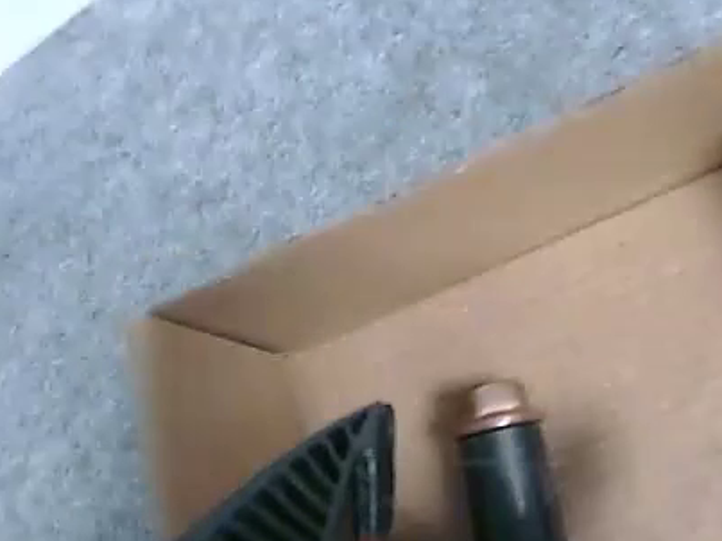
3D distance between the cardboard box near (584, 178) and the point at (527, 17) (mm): 72
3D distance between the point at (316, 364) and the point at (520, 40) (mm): 101
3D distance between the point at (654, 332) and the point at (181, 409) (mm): 100
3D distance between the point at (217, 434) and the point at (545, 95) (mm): 114
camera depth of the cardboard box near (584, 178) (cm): 16.1
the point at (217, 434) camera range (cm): 16.9
